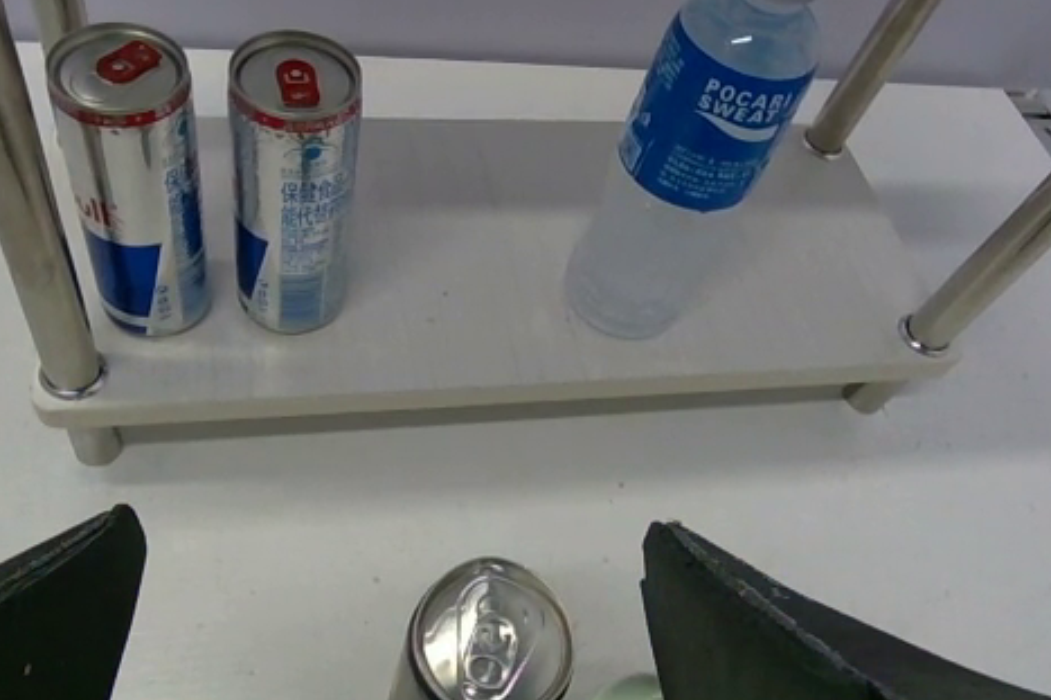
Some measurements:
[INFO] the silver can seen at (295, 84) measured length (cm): 13.7
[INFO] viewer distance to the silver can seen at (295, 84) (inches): 13.2
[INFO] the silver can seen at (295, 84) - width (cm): 4.9
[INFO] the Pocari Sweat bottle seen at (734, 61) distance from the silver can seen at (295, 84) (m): 0.170
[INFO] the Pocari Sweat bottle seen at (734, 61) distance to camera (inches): 13.4
